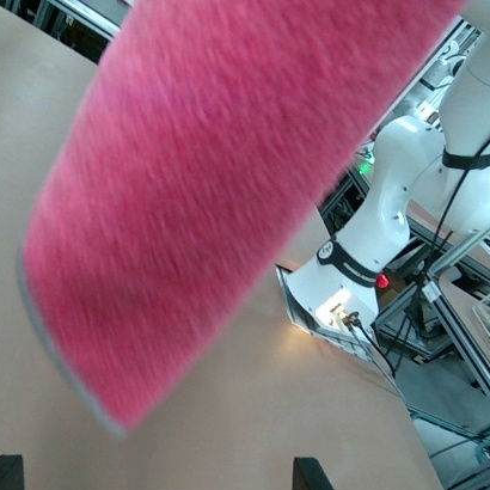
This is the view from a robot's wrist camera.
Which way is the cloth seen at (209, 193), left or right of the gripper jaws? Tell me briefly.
Horizontally, the cloth seen at (209, 193) is offset from the gripper to the right.
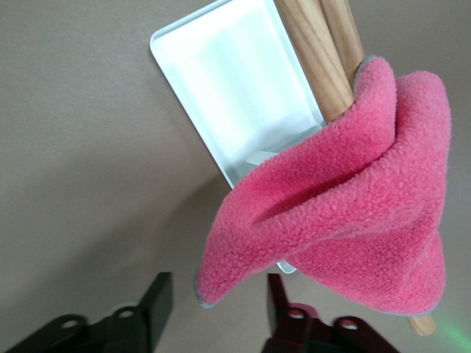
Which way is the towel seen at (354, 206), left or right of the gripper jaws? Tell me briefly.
Horizontally, the towel seen at (354, 206) is offset from the gripper to the right.
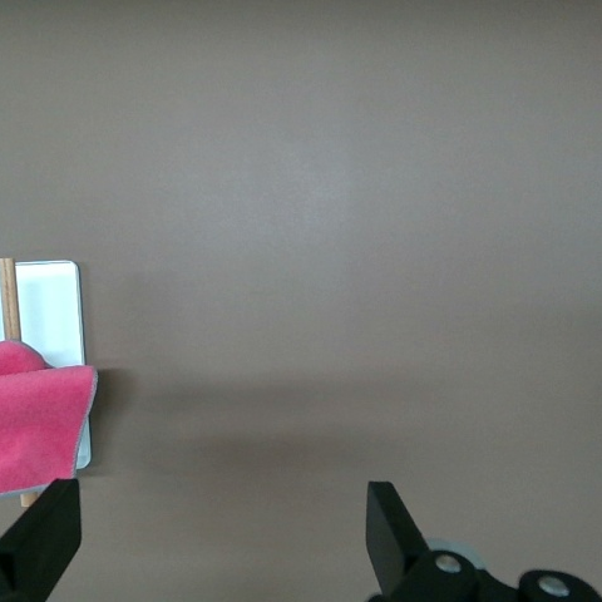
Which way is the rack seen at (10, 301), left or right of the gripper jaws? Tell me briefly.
Horizontally, the rack seen at (10, 301) is offset from the gripper to the left.
